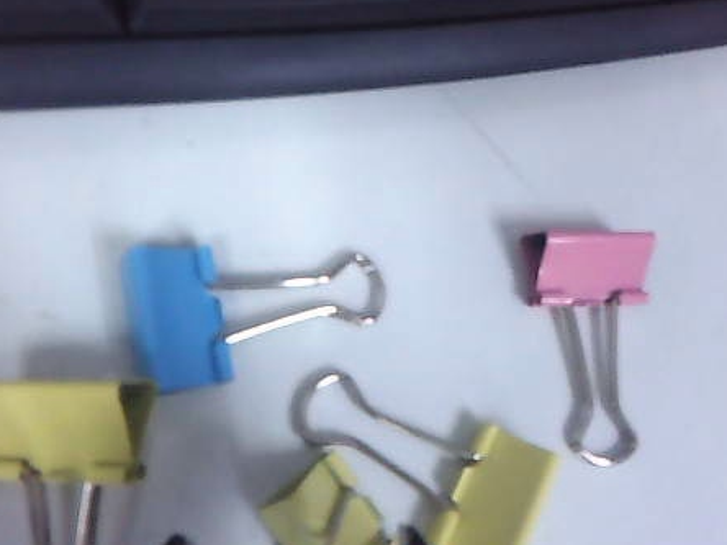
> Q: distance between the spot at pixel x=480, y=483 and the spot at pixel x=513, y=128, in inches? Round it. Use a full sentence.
The distance separating the spot at pixel x=480, y=483 and the spot at pixel x=513, y=128 is roughly 3 in.
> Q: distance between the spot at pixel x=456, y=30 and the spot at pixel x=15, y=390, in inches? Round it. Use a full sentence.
The distance separating the spot at pixel x=456, y=30 and the spot at pixel x=15, y=390 is roughly 4 in.
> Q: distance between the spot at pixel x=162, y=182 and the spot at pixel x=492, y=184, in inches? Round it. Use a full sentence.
The distance separating the spot at pixel x=162, y=182 and the spot at pixel x=492, y=184 is roughly 3 in.
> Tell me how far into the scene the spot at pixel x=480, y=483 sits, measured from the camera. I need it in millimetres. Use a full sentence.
In camera coordinates, the spot at pixel x=480, y=483 has a depth of 141 mm.
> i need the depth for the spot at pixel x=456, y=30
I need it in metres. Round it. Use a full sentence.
In this image, the depth of the spot at pixel x=456, y=30 is roughly 0.15 m.
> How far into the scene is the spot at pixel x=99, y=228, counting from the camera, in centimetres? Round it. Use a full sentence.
The range from the camera to the spot at pixel x=99, y=228 is 14 cm.
